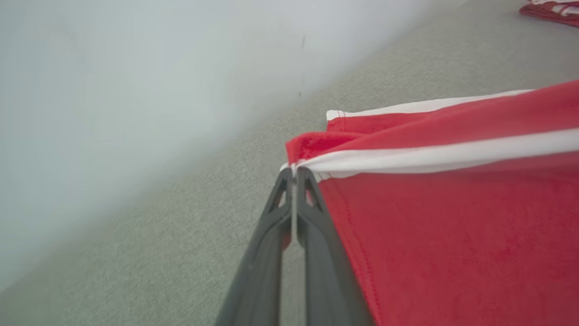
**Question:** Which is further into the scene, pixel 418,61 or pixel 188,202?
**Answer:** From the camera's viewpoint, the farther of pixel 418,61 and pixel 188,202 is pixel 418,61.

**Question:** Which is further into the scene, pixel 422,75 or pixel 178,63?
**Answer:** From the camera's viewpoint, the farther of pixel 422,75 and pixel 178,63 is pixel 178,63.

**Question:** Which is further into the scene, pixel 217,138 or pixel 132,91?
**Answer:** From the camera's viewpoint, the farther of pixel 217,138 and pixel 132,91 is pixel 217,138.

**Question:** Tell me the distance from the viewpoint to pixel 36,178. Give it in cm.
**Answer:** Relative to the camera, pixel 36,178 sits at a depth of 31.2 cm.

